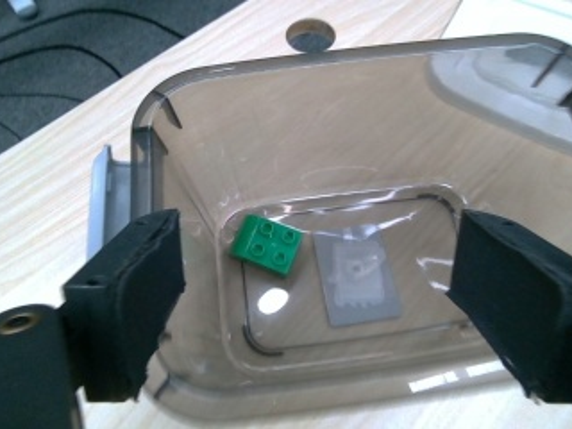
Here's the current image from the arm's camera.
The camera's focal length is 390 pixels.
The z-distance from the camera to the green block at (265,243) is 27.2 cm.
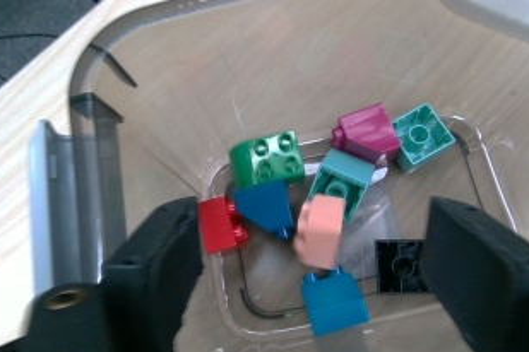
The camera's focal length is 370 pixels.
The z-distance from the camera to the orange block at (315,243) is 22.3 cm.
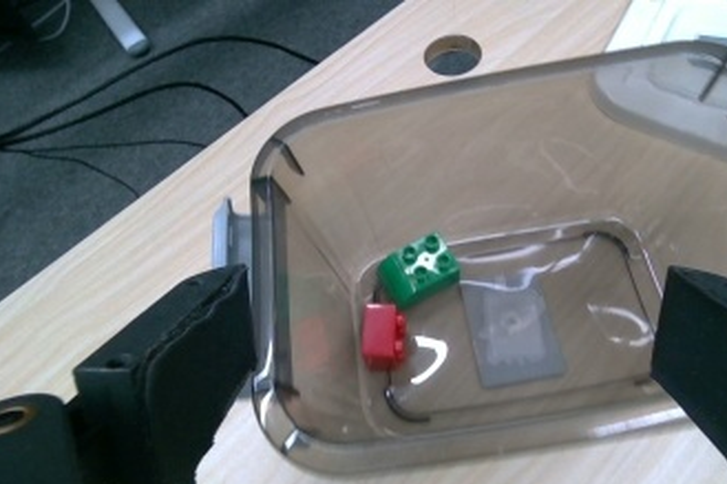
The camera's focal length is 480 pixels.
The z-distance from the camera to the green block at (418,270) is 30.3 cm.
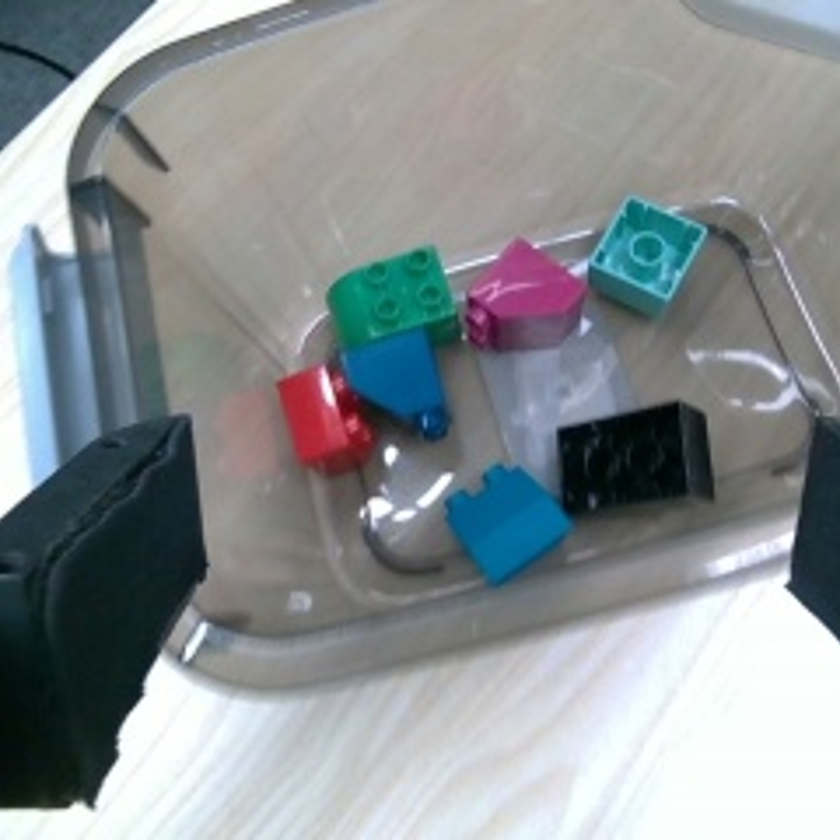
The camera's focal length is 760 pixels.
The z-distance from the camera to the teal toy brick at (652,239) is 27.6 cm.
